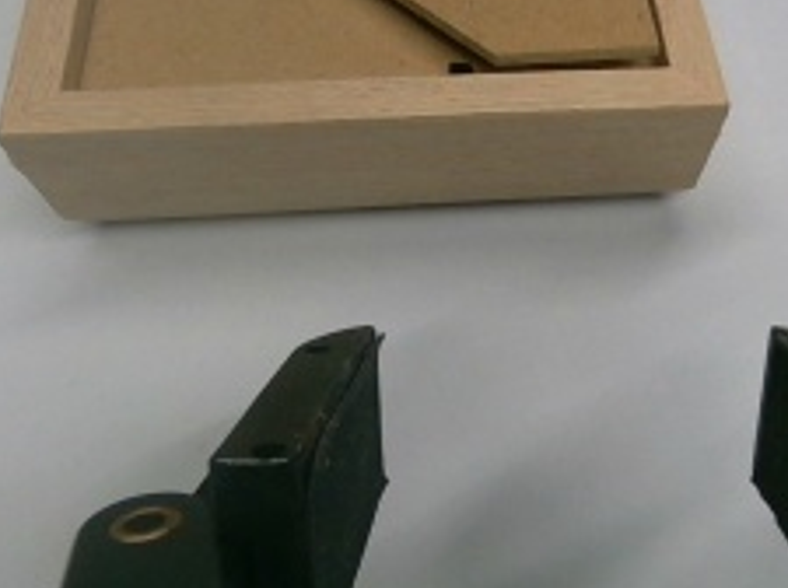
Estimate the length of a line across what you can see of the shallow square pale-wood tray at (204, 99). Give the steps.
True size ≈ 11.7 cm
Edges: (12, 75), (719, 75)
Size in pixels = 719 − 12 = 707 px
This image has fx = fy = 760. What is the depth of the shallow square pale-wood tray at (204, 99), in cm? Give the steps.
Depth = focal length × true size ÷ size in pixels = 760 × 11.7 ÷ 707 = 12.6 cm
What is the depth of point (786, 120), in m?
0.170
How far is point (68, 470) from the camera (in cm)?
12.5
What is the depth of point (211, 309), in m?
0.140
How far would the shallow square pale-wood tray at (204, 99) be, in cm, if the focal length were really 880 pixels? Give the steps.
Depth = focal length × true size ÷ size in pixels = 880 × 11.7 ÷ 707 = 14.6 cm
